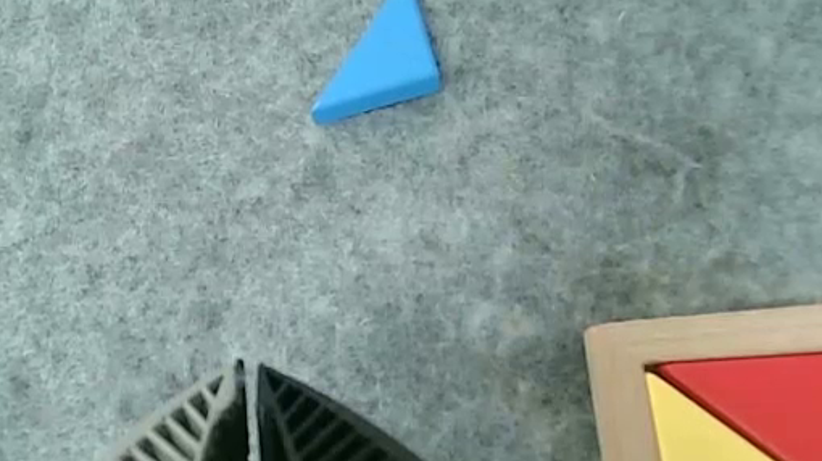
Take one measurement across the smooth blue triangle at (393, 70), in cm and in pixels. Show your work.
True size: about 2.3 cm
Edges: (356, 44), (427, 94)
Size in pixels = sqrt((427 - 356)^2 + (94 - 44)^2) = 87 px
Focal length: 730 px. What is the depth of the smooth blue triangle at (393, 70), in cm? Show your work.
Distance from the camera = focal length * true size / size in pixels = 730 * 2.3 / 87 = 19.3 cm
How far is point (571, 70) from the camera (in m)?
0.176
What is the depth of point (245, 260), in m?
0.182
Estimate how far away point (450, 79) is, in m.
0.182
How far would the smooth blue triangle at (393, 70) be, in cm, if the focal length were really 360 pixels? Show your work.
Distance from the camera = focal length * true size / size in pixels = 360 * 2.3 / 87 = 9.5 cm
